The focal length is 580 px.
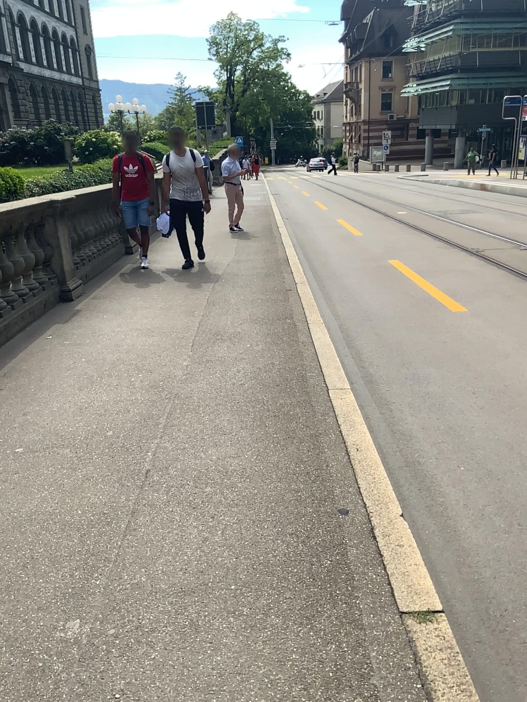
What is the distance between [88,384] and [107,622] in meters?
2.16

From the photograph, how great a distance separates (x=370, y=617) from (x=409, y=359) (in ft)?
9.20

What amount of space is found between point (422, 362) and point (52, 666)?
132 inches

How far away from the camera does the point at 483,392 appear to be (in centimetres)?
383

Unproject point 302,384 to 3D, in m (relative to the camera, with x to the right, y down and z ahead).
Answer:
(0.26, 0.27, 3.87)

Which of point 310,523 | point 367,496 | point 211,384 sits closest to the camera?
point 310,523

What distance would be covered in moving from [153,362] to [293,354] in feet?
3.47

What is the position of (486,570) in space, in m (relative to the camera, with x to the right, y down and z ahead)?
(0.85, 0.87, 2.23)

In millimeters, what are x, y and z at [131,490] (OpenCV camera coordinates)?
(-589, 666, 2631)

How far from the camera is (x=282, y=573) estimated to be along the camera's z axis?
2107 mm

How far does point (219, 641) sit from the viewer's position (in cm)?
181

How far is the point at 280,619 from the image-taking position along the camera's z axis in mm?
1893

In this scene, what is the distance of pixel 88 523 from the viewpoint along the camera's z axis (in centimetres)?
239

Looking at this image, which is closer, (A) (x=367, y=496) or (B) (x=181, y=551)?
(B) (x=181, y=551)

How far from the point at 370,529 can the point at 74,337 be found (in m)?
3.25

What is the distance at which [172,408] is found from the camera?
11.4ft

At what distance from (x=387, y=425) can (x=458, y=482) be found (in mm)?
719

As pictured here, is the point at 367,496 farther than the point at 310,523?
Yes

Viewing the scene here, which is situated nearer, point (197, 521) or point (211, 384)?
point (197, 521)

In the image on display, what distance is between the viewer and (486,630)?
76.9 inches

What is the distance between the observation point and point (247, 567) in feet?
7.02

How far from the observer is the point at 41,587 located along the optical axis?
6.74 feet

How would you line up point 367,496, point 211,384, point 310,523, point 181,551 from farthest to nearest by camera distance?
point 211,384 → point 367,496 → point 310,523 → point 181,551
